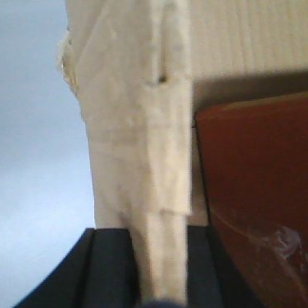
(1) Need to know how much deeper the like red-brown panel at (x=292, y=205) is than the point at (x=138, y=49).
Solution: Something like 4.9 inches.
(2) Estimate depth: the brown cardboard box at (x=283, y=16).
Solution: 10.6 inches, roughly.
(3) Check: the point at (x=191, y=237) nearer than 6 inches to camera? (yes/no)
Solution: Yes
(4) How far into the scene is the point at (x=239, y=40), counting from the camera?
Solution: It's about 10.4 inches away.
(5) Looking at this photo, what's the depth of the point at (x=202, y=134)?
Solution: The depth is 10.8 inches.
(6) How far is the point at (x=282, y=293) from where the picture was taken?
Solution: Roughly 9.6 inches from the viewpoint.
(7) Length of the straight line joining the brown cardboard box at (x=283, y=16) and the like red-brown panel at (x=292, y=205)?
Solution: Straight line: 5.1 inches.
